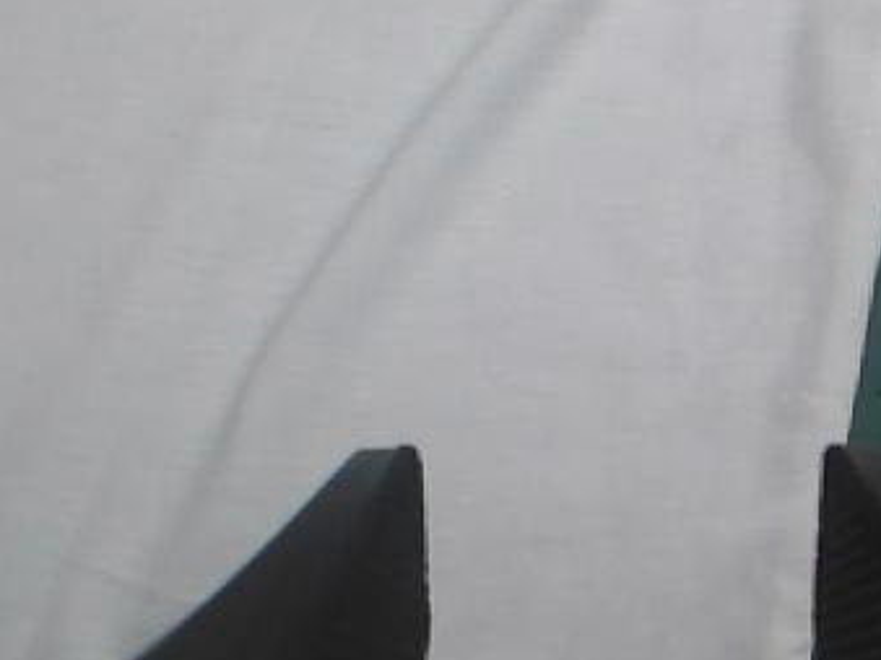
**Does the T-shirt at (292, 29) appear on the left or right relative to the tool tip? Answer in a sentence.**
With respect to the fingers, the T-shirt at (292, 29) is located on the left.

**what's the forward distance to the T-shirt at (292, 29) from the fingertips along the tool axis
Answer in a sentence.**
Looking down the gripper's axis, the fingertips are behind the T-shirt at (292, 29) by 0.207 metres.

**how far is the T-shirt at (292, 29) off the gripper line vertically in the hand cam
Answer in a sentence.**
The up/down offset of the T-shirt at (292, 29) from the tool axis, in the gripper frame, is 0.001 metres up.

